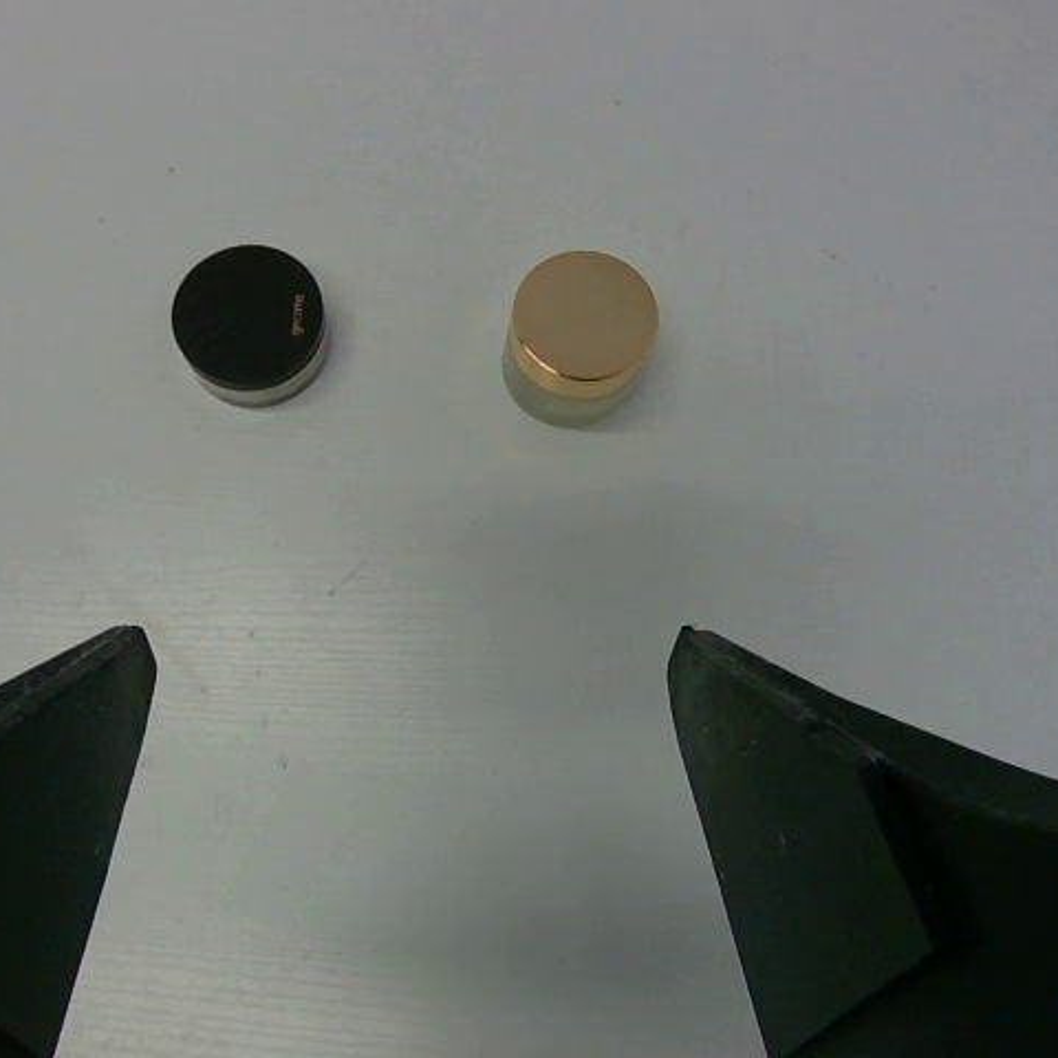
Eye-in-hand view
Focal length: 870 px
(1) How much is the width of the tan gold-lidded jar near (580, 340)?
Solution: Maybe 52 mm.
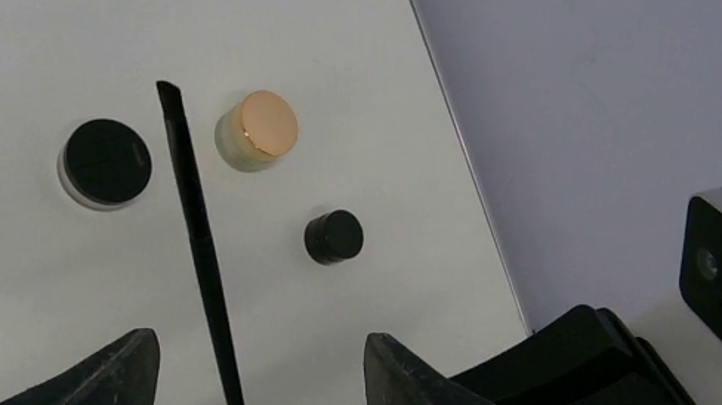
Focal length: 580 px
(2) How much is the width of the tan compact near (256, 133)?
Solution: Maybe 67 mm.
